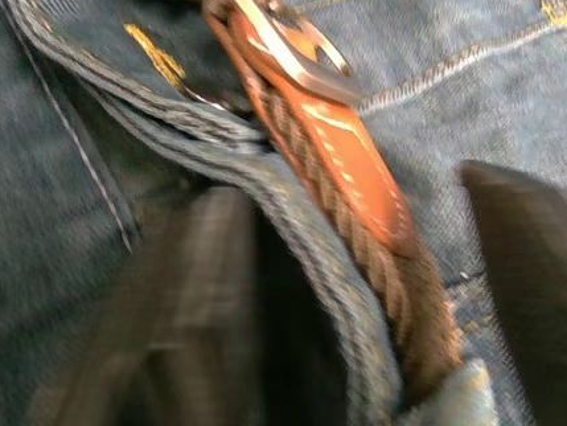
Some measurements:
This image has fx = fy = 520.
- sensor-to-spot at pixel [374, 345] distance: 8 centimetres
- measured depth of the buckle seen at [274, 40]: 8 centimetres
- the buckle seen at [274, 40]–the spot at pixel [443, 111] distance: 6 centimetres
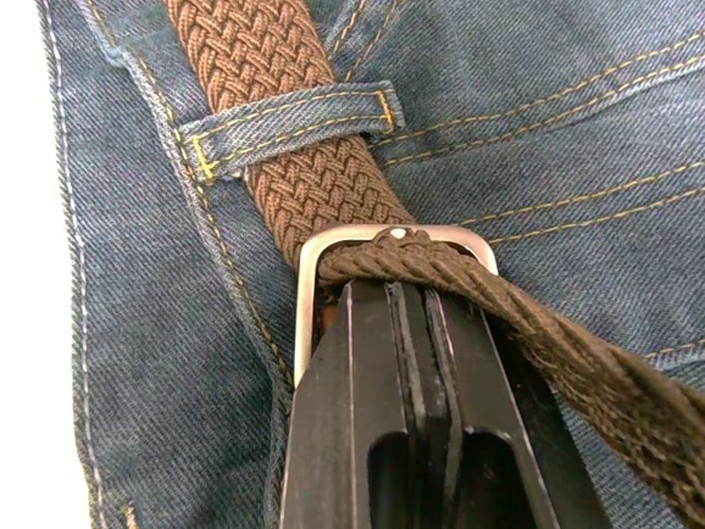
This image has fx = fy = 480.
- sensor-to-silver buckle seen at [305, 307] distance: 8 centimetres
- measured depth of the spot at pixel [498, 45]: 11 centimetres
- the silver buckle seen at [305, 307]–the spot at pixel [554, 121] distance: 7 centimetres
